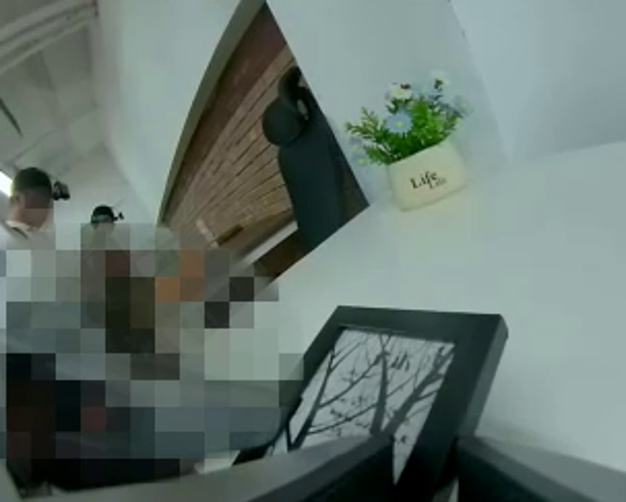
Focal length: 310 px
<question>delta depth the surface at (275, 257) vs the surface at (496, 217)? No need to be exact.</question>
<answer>1388 millimeters</answer>
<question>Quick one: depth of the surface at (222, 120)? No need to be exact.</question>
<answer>1650 millimeters</answer>
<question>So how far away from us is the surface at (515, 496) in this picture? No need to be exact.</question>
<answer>54 millimeters</answer>
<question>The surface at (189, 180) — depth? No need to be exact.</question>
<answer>2690 millimeters</answer>
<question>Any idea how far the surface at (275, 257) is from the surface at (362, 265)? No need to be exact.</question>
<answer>1320 millimeters</answer>
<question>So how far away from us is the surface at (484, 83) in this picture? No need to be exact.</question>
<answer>407 millimeters</answer>
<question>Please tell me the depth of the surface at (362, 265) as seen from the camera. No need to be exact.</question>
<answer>384 millimeters</answer>
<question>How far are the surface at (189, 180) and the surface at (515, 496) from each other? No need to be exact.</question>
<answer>2918 millimeters</answer>
